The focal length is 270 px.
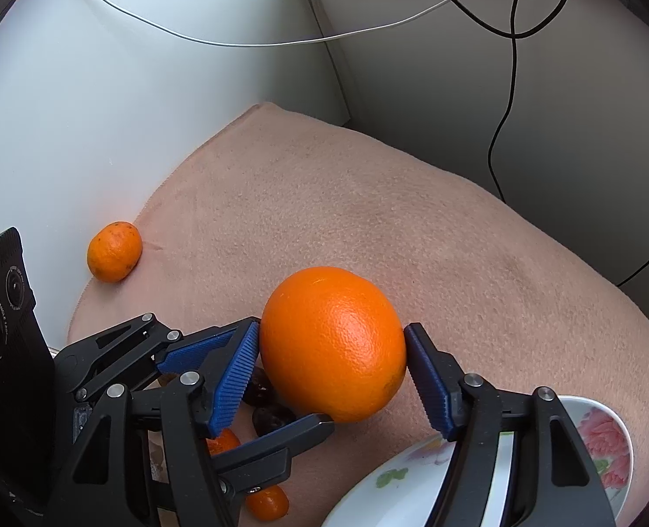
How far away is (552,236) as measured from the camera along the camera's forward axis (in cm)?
25.4

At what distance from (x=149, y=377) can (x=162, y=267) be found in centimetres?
14.9

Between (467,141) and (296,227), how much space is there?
241 mm

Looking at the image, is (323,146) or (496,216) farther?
(323,146)

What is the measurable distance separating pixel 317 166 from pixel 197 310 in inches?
5.97

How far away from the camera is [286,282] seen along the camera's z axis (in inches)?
4.62

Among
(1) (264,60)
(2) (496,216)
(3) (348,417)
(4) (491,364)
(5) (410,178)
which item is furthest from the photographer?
(1) (264,60)

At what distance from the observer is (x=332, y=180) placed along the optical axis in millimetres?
203

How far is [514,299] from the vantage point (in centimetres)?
12.5

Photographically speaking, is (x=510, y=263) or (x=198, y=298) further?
(x=198, y=298)

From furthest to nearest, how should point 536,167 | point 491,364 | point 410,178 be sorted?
point 536,167, point 410,178, point 491,364

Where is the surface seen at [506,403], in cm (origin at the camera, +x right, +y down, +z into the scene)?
(5.8, 4.6, 6.3)

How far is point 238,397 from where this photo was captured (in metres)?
0.085

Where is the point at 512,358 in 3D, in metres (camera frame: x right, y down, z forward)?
(0.102, 0.053, 0.113)

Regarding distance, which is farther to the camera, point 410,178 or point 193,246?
point 193,246

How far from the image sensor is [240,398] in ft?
0.285

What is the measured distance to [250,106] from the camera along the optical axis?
0.301 meters

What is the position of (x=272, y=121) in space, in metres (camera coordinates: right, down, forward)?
(-0.060, -0.159, 0.269)

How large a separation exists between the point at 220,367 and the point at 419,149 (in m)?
0.383

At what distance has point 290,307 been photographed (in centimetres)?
10.3

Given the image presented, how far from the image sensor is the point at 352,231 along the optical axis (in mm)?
180

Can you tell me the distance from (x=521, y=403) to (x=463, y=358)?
63mm

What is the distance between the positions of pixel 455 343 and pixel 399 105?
1.053ft
